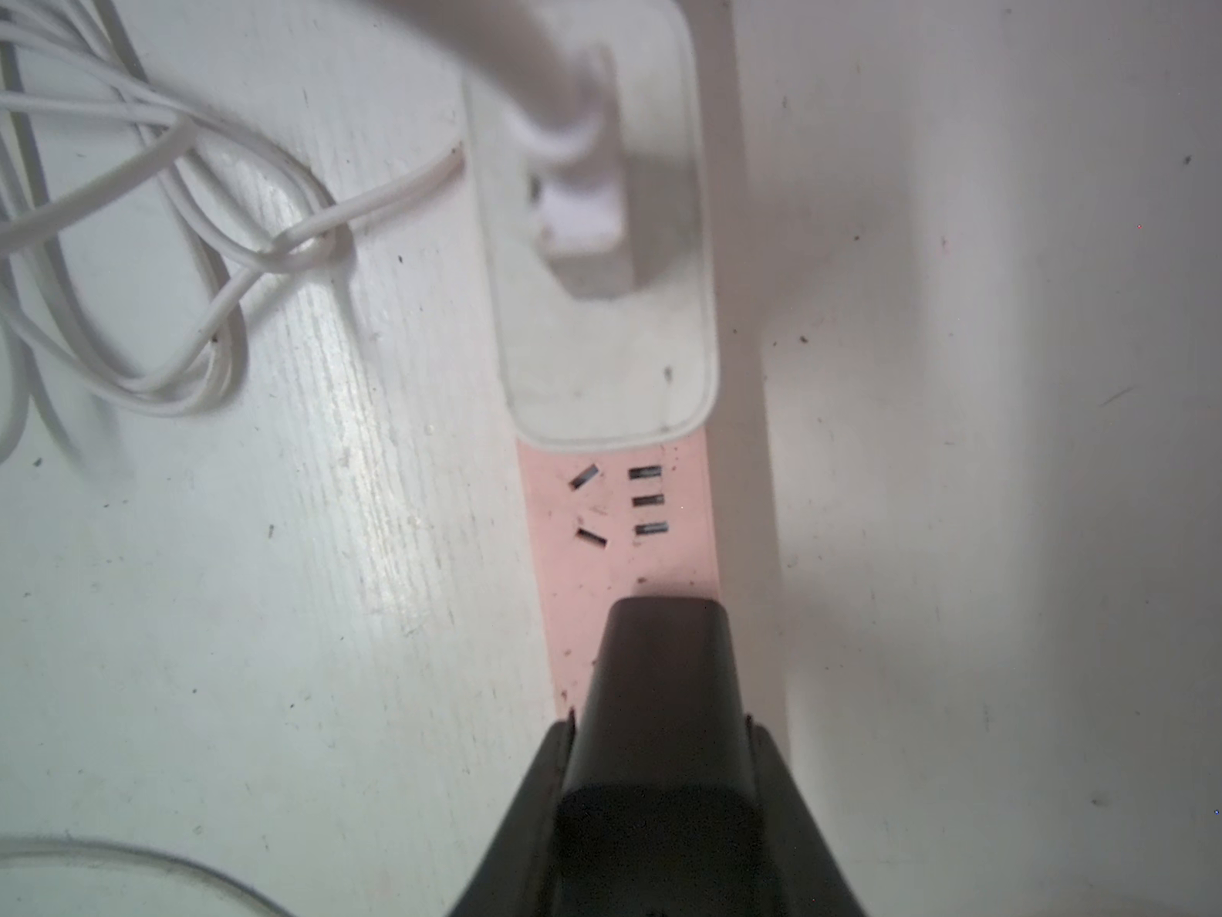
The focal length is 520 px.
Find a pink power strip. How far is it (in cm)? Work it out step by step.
Pixel: (618, 509)
Endpoints: (537, 578), (715, 553)
Size in the image = √((715 - 537)² + (578 - 553)²) = 180 px
Actual size ≈ 4.3 cm
Depth = focal length · actual size / size in the image = 520 · 4.3 / 180 = 12.4 cm
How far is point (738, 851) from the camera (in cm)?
6.9
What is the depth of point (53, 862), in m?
0.17
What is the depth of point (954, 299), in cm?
14.3
